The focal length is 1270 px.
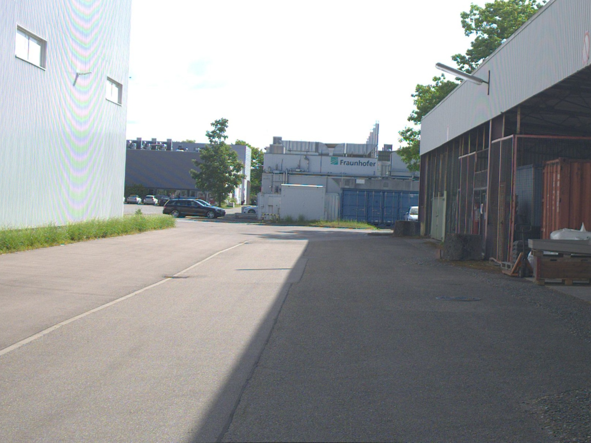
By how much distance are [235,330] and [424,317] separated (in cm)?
327

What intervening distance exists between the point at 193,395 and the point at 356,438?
6.48 ft

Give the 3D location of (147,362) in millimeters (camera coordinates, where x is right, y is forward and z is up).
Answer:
(-1401, 11986, -1330)

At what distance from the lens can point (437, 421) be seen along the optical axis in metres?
9.00

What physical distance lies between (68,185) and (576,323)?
106 ft

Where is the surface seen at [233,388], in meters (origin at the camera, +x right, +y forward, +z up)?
(-0.51, 10.48, -1.37)

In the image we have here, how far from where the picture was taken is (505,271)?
93.9 feet

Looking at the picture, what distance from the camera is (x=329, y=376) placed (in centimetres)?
1114

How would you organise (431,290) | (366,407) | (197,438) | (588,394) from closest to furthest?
(197,438) → (366,407) → (588,394) → (431,290)

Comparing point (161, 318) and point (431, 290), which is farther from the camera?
point (431, 290)

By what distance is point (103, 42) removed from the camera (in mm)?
51949

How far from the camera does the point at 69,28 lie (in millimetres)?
45384

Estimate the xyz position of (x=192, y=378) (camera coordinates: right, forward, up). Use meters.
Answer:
(-0.89, 10.90, -1.35)

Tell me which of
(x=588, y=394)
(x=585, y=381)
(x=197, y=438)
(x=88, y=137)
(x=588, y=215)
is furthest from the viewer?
(x=88, y=137)

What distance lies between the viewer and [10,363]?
1196 centimetres

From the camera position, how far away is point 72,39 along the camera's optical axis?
45.9 metres

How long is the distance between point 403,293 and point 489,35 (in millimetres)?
50954

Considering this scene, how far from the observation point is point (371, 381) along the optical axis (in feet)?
35.9

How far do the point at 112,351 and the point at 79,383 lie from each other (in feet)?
7.21

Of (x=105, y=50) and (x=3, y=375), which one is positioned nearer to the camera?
(x=3, y=375)

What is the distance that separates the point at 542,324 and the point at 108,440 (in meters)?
9.58

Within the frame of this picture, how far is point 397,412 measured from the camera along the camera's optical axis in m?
9.44

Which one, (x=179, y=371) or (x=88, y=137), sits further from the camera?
(x=88, y=137)
